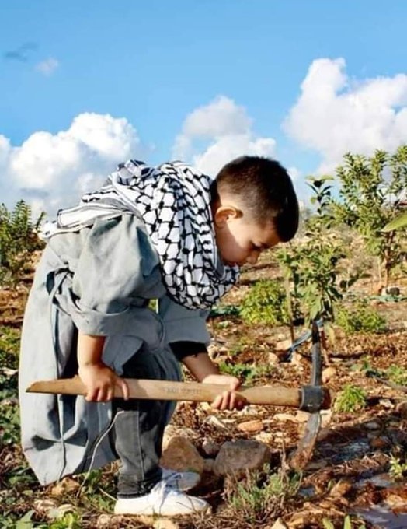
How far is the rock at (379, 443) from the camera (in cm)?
336.5
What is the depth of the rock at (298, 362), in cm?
506.2
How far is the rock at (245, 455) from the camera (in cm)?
297.9
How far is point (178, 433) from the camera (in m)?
3.416
